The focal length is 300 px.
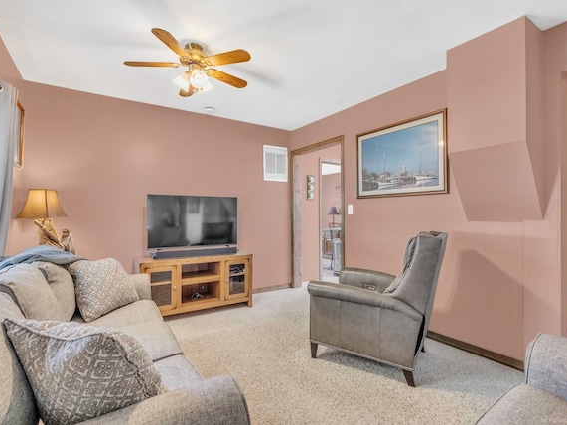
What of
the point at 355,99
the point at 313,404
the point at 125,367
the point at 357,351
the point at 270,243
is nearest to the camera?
the point at 125,367

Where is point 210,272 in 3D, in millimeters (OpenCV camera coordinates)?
(-909, 741, 3632)

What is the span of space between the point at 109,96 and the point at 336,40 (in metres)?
2.56

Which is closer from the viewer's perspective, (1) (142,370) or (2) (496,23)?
(1) (142,370)

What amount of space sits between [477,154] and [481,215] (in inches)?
20.7

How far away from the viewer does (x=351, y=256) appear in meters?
3.61

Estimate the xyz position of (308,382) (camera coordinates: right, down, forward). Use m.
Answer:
(0.17, 1.16, 2.02)

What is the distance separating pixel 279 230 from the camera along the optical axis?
4.48m

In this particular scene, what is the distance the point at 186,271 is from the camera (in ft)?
11.7

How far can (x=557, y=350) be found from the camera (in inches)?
47.8

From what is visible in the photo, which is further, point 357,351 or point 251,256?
point 251,256

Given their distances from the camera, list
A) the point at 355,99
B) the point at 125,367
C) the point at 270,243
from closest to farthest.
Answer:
1. the point at 125,367
2. the point at 355,99
3. the point at 270,243

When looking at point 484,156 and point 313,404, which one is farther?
point 484,156

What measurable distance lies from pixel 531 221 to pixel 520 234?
12 cm

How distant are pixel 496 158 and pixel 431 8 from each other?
1131 mm

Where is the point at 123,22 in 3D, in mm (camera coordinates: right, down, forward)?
(-1097, -1303, 2008)

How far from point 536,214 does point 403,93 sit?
163 cm

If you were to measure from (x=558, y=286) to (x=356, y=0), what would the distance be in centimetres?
234

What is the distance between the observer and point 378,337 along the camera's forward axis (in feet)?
6.64

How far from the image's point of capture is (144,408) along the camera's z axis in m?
0.80

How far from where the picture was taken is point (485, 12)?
1.95 metres

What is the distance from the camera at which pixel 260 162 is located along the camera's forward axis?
4.33 meters

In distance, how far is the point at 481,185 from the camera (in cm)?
235
